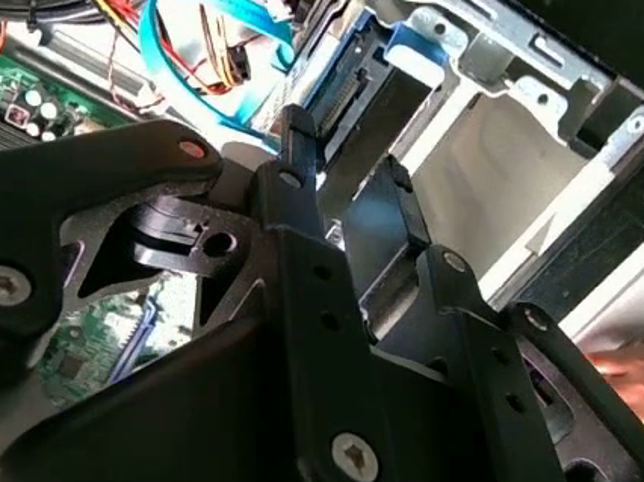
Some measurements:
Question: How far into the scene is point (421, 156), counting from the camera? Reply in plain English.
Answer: The distance from the camera to point (421, 156) is 0.178 meters.

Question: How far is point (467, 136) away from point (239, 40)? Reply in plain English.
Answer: The vector from point (467, 136) to point (239, 40) has a length of 0.124 meters.

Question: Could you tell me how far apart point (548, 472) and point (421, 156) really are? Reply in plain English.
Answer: distance from point (548, 472) to point (421, 156) is roughly 0.113 meters

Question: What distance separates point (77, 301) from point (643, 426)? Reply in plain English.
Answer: A string stretched from point (77, 301) to point (643, 426) would measure 0.097 meters.

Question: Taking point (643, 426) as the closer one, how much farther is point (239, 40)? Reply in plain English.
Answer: The depth gap between point (643, 426) and the farther point (239, 40) is 0.189 meters.

